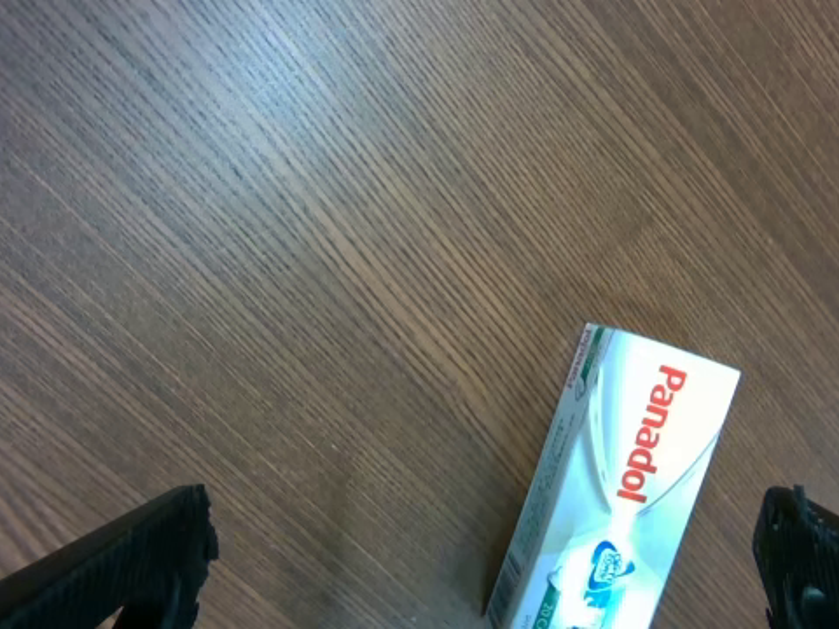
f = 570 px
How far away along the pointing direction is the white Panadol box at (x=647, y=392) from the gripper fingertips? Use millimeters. 89 mm
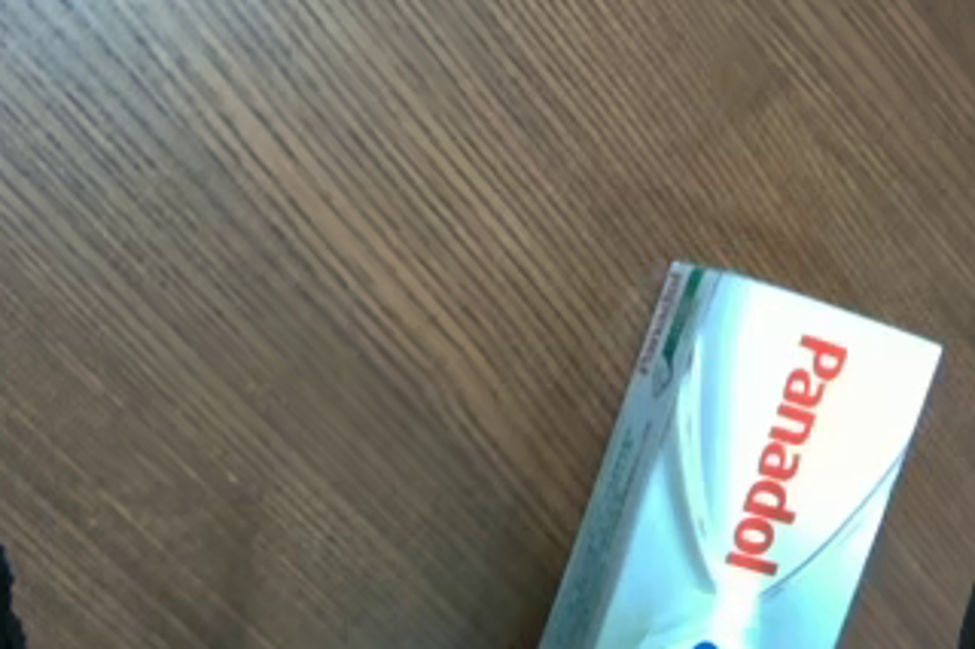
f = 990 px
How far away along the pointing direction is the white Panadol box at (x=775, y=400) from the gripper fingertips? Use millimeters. 87 mm
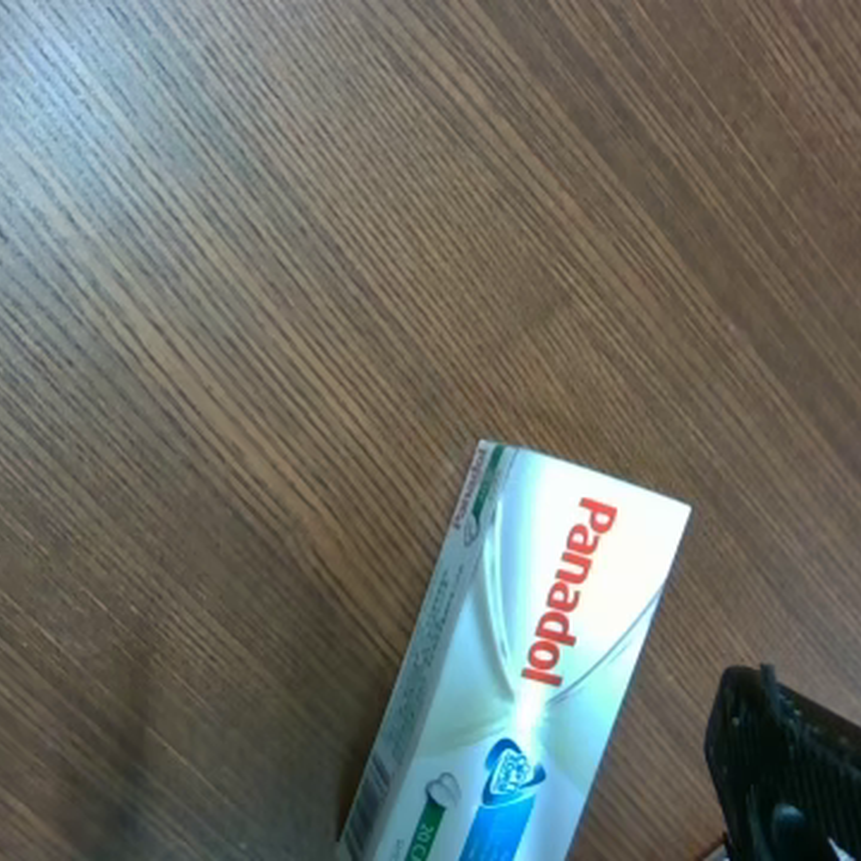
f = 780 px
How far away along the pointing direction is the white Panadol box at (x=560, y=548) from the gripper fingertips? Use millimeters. 87 mm
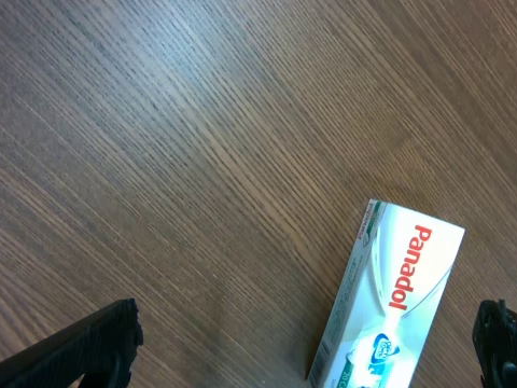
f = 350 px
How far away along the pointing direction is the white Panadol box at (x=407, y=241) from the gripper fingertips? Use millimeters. 89 mm
